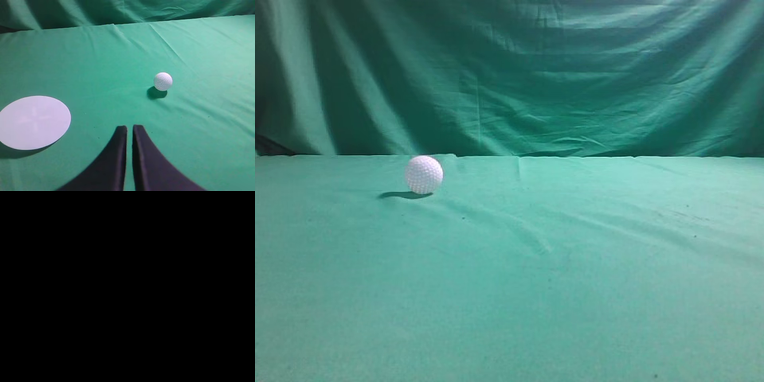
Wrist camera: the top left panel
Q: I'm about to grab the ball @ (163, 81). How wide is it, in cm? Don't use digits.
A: Four centimetres
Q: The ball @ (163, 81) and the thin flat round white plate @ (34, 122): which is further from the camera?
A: The ball
